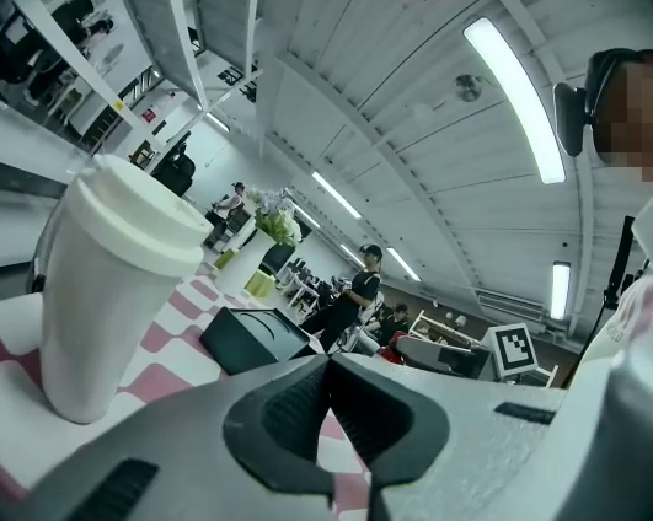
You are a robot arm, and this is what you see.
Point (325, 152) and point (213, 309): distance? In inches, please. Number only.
137.0

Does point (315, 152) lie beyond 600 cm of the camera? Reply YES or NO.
NO

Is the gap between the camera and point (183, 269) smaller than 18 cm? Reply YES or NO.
YES

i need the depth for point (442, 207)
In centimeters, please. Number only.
245.0

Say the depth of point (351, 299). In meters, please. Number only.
2.164

